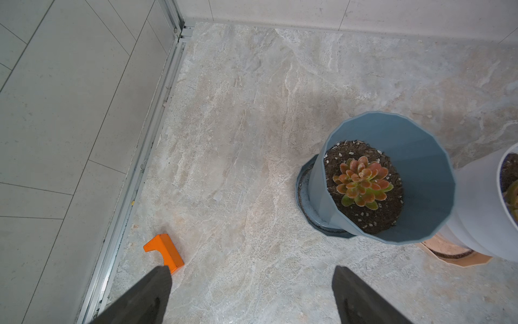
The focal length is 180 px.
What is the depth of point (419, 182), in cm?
22.4
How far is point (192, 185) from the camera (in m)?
0.333
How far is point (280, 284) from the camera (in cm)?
28.5
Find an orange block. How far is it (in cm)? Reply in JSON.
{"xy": [166, 250], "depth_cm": 27.7}
